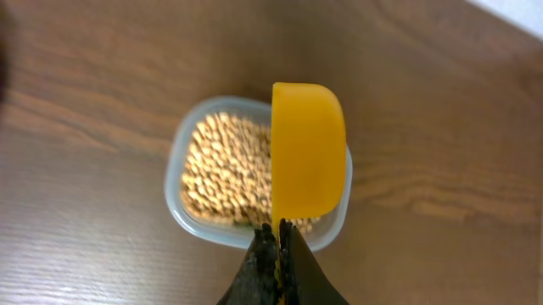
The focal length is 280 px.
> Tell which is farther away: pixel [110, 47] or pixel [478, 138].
pixel [478, 138]
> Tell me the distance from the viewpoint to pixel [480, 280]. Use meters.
0.407
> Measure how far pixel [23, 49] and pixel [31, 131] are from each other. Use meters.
0.075
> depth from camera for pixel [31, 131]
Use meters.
0.242
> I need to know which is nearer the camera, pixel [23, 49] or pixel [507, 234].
pixel [23, 49]
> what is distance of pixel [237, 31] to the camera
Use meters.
0.312
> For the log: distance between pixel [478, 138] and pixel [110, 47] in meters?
0.516
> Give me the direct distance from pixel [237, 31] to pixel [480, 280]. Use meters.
0.491
